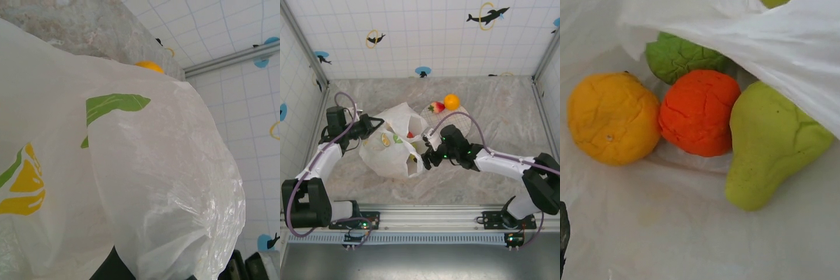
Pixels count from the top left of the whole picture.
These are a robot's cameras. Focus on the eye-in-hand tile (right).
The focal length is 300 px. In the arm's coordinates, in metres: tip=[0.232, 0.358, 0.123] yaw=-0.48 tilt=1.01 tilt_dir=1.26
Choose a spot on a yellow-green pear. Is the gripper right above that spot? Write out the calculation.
Yellow-green pear: at (770, 141)
Spot straight below the gripper: (758, 250)
Gap right in the image ≈ 0.019 m
Gap up in the image ≈ 0.048 m
Image right, in the arm's axes = (cos(yaw), sin(yaw)) = (cos(-0.48), sin(-0.48)) = (0.887, -0.462)
Image up, in the arm's axes = (-sin(yaw), cos(yaw)) = (0.462, 0.887)
Move = gap right × image right + gap up × image up = 0.019 × (0.887, -0.462) + 0.048 × (0.462, 0.887) = (0.039, 0.034) m
Target = tip + move = (0.232, 0.358) + (0.039, 0.034) = (0.271, 0.392) m
Distance to move = √(0.039² + 0.034²) = 0.052 m
Lined up (within 0.02 m)? 0.052 ≥ 0.02, so no
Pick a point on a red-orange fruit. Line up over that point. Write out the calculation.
Red-orange fruit: at (698, 113)
Spot straight below the gripper: (758, 250)
Gap right in the image ≈ -0.027 m
Gap up in the image ≈ 0.081 m
Image right, in the arm's axes = (cos(yaw), sin(yaw)) = (cos(-0.48), sin(-0.48)) = (0.887, -0.462)
Image up, in the arm's axes = (-sin(yaw), cos(yaw)) = (0.462, 0.887)
Move = gap right × image right + gap up × image up = -0.027 × (0.887, -0.462) + 0.081 × (0.462, 0.887) = (0.013, 0.084) m
Target = tip + move = (0.232, 0.358) + (0.013, 0.084) = (0.245, 0.442) m
Distance to move = √(0.013² + 0.084²) = 0.085 m
Already lined up (within 0.02 m)? 0.085 ≥ 0.02, so no
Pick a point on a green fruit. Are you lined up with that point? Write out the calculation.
Green fruit: at (678, 57)
Spot straight below the gripper: (758, 250)
Gap right in the image ≈ -0.043 m
Gap up in the image ≈ 0.132 m
Image right, in the arm's axes = (cos(yaw), sin(yaw)) = (cos(-0.48), sin(-0.48)) = (0.887, -0.462)
Image up, in the arm's axes = (-sin(yaw), cos(yaw)) = (0.462, 0.887)
Move = gap right × image right + gap up × image up = -0.043 × (0.887, -0.462) + 0.132 × (0.462, 0.887) = (0.023, 0.137) m
Target = tip + move = (0.232, 0.358) + (0.023, 0.137) = (0.255, 0.495) m
Distance to move = √(0.023² + 0.137²) = 0.139 m
Lined up (within 0.02 m)? 0.139 ≥ 0.02, so no
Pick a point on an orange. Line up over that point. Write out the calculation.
Orange: at (613, 118)
Spot straight below the gripper: (758, 250)
Gap right in the image ≈ -0.088 m
Gap up in the image ≈ 0.083 m
Image right, in the arm's axes = (cos(yaw), sin(yaw)) = (cos(-0.48), sin(-0.48)) = (0.887, -0.462)
Image up, in the arm's axes = (-sin(yaw), cos(yaw)) = (0.462, 0.887)
Move = gap right × image right + gap up × image up = -0.088 × (0.887, -0.462) + 0.083 × (0.462, 0.887) = (-0.040, 0.114) m
Target = tip + move = (0.232, 0.358) + (-0.040, 0.114) = (0.192, 0.472) m
Distance to move = √((-0.040)² + 0.114²) = 0.121 m
Already lined up (within 0.02 m)? 0.121 ≥ 0.02, so no
